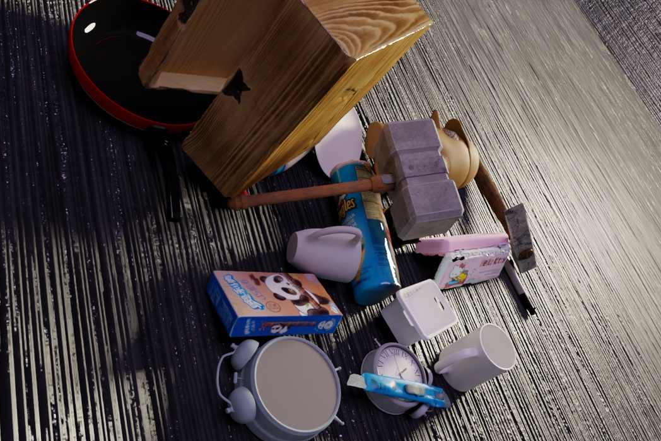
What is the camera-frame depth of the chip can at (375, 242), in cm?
89.6
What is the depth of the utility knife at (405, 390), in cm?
75.6
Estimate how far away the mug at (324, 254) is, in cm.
80.2
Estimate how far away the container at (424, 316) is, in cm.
86.5
